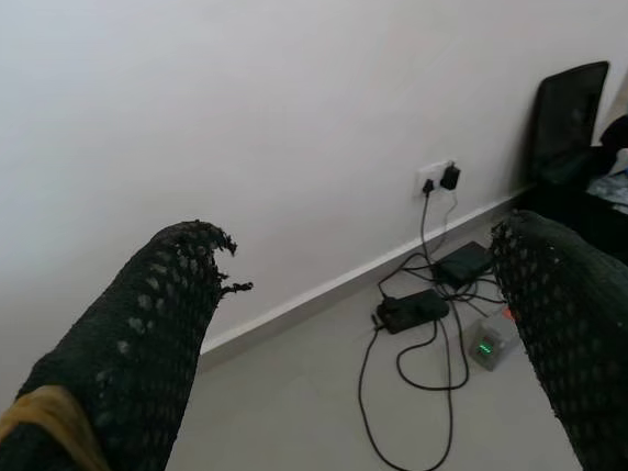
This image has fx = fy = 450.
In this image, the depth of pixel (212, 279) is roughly 9.7 centimetres.
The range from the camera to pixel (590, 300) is 7.0 centimetres.
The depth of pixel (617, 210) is 114.6 centimetres.
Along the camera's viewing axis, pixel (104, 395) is 7.3 centimetres out.
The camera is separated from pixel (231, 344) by 95.5 centimetres.
